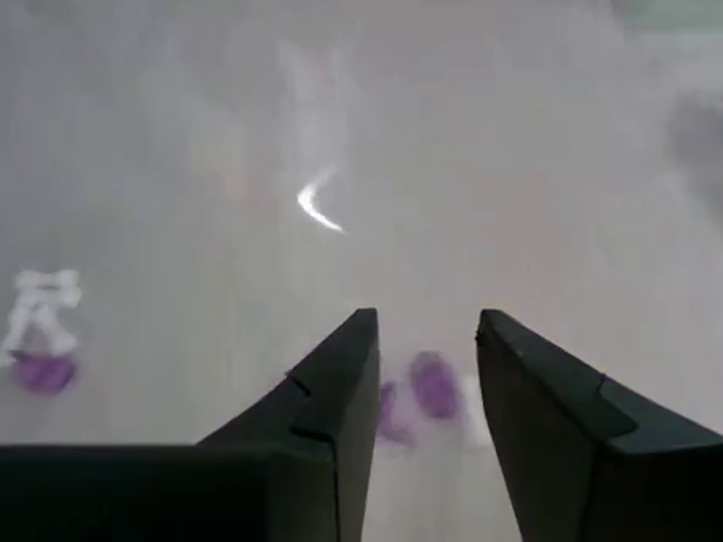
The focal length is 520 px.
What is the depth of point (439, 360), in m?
0.191
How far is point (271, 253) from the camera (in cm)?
21.9
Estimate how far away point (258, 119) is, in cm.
26.3
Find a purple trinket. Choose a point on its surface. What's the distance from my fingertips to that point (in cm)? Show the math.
Where the fingertips would meet: at (441, 338), depth ≈ 10.9 cm
Purple trinket: at (426, 386), depth ≈ 18.6 cm
Ahead = object depth − fingertip depth = 18.6 − 10.9 = 7.7 cm
Right of the fingertips ≈ 0.2 cm
Down from the fingertips ≈ 3.0 cm
Total distance = √(ahead² + right² + down²) = √(7.7² + 0.2² + 3.0²) = 8.3 cm
